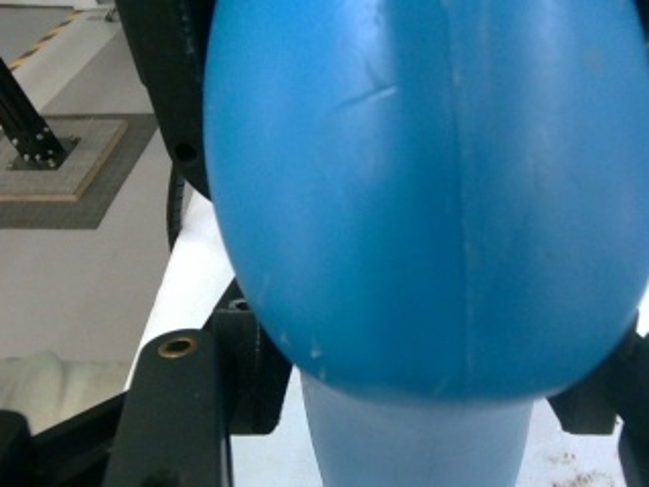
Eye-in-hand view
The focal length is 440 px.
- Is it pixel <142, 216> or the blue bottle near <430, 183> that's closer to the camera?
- The blue bottle near <430, 183>.
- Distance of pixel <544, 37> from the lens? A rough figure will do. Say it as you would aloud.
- Five centimetres.
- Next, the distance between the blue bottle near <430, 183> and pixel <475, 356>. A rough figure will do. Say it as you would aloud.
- Two centimetres.
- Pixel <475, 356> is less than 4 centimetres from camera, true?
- No.
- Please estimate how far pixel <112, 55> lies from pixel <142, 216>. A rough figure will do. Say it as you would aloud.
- One hundred twenty-seven centimetres.
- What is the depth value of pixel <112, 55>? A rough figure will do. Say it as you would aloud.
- Two hundred twenty-three centimetres.
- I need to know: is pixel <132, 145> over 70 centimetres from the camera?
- Yes.
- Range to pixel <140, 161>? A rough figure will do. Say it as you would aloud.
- One hundred sixty centimetres.
